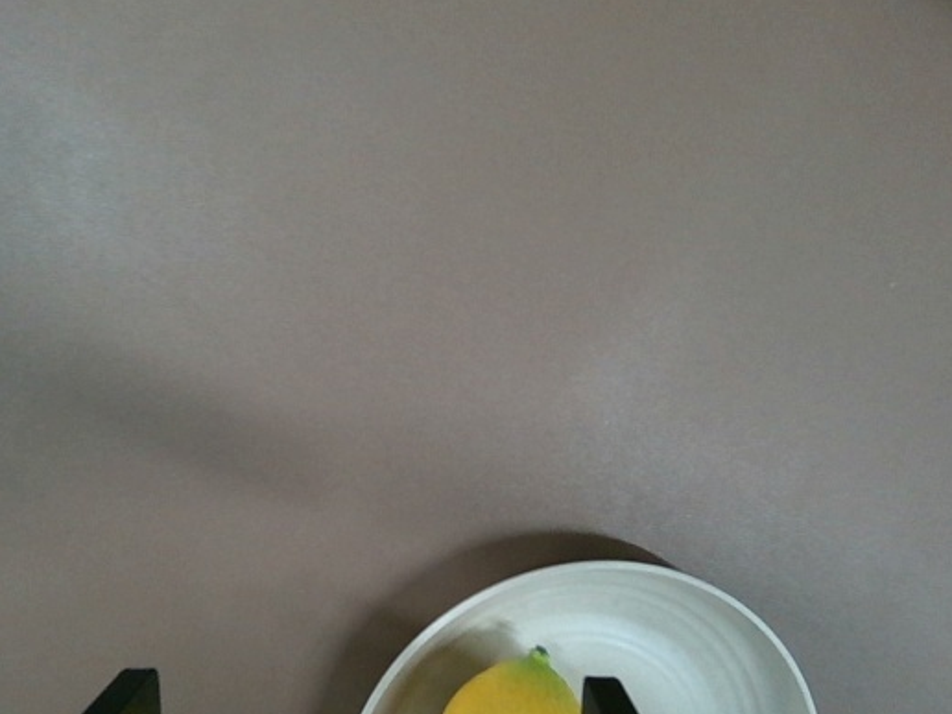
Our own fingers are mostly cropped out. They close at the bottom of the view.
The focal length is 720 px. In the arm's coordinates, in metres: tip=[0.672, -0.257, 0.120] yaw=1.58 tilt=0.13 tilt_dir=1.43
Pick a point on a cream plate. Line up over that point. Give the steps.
Cream plate: at (716, 689)
Spot straight below the gripper: (352, 564)
Error right in the image: about 0.148 m
Error up in the image: about -0.057 m
Image right, in the arm's axes = (cos(yaw), sin(yaw)) = (cos(1.58), sin(1.58)) = (-0.009, 1.000)
Image up, in the arm's axes = (-sin(yaw), cos(yaw)) = (-1.000, -0.009)
Move = error right * image right + error up * image up = 0.148 * (-0.009, 1.000) + (-0.057) * (-1.000, -0.009) = (0.056, 0.149) m
Target = tip + move = (0.672, -0.257) + (0.056, 0.149) = (0.728, -0.108) m
Distance to move = sqrt(0.056^2 + 0.149^2) = 0.159 m
Lined up before the move (within 0.02 m)? 0.159 >= 0.02, so no
